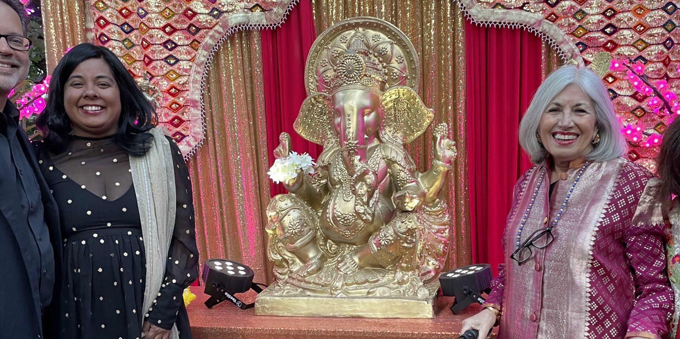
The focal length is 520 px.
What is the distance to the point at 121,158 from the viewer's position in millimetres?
1830

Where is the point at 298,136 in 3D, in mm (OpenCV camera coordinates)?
(-298, -236, 3799)

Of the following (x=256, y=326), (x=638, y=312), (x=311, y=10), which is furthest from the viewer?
(x=311, y=10)

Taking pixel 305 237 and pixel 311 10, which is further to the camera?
pixel 311 10

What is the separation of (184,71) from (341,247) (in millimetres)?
2013

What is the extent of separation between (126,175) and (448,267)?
241 cm

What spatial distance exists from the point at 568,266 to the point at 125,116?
4.97 feet

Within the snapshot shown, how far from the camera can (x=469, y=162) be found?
11.8ft

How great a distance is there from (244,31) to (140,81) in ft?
2.71

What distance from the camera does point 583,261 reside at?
4.59 feet

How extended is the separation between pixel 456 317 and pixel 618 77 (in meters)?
2.00

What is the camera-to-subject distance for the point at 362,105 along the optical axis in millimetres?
2400

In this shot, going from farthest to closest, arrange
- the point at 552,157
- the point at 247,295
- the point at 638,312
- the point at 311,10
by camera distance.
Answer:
the point at 311,10 > the point at 247,295 > the point at 552,157 > the point at 638,312

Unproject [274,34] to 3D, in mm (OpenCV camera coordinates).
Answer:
(-461, -958, 3782)

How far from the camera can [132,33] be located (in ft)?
12.5

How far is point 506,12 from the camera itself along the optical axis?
332 cm

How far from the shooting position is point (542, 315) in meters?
1.48

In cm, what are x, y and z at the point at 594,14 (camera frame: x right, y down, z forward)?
(158, -96, 325)

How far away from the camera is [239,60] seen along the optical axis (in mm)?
3842

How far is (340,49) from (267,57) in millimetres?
1417

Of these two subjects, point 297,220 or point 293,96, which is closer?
point 297,220

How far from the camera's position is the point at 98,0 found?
12.2 feet

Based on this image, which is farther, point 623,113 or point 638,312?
point 623,113
